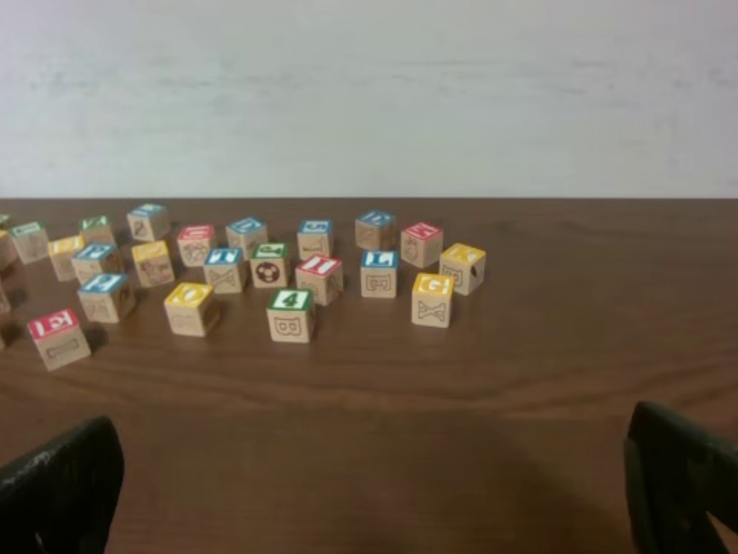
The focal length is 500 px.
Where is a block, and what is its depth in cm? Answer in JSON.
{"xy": [57, 337], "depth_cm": 35.6}
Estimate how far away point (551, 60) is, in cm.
53.1
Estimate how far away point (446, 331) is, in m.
0.390
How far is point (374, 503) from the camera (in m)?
0.266
